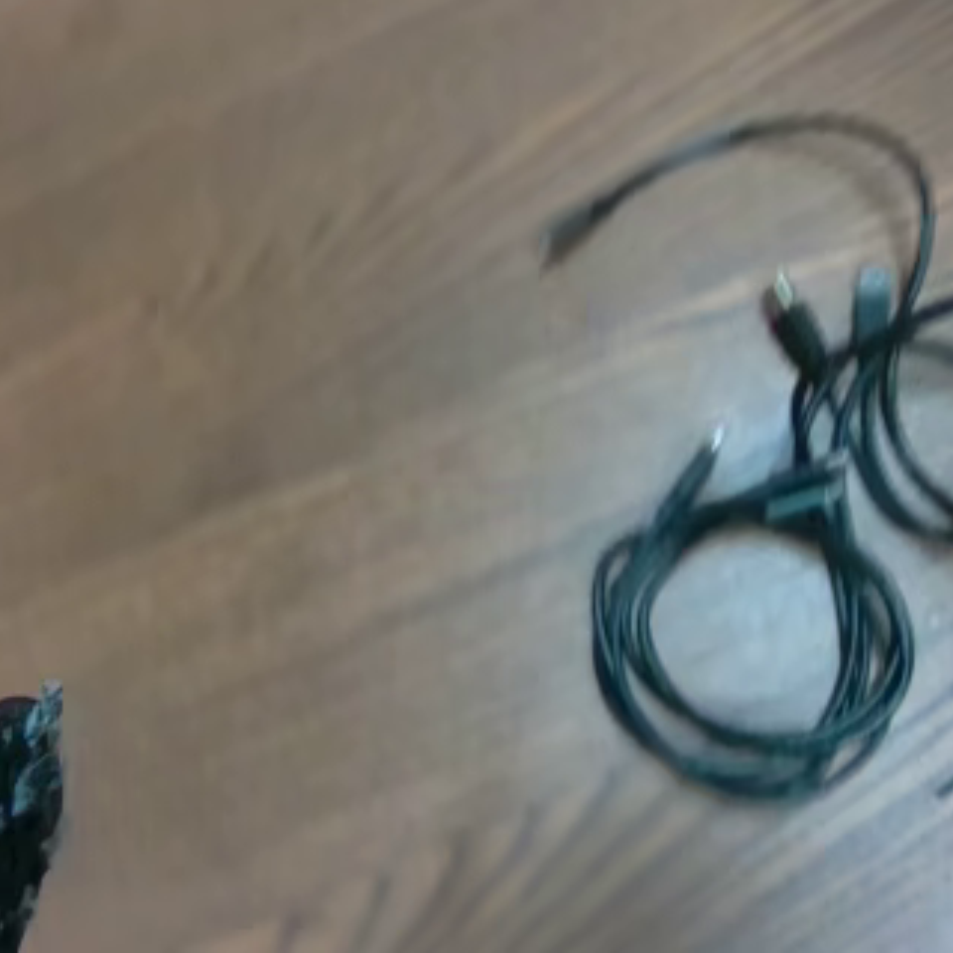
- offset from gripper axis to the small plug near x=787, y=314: Right by 4.1 in and down by 2.7 in.
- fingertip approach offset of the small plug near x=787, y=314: 12.4 in.
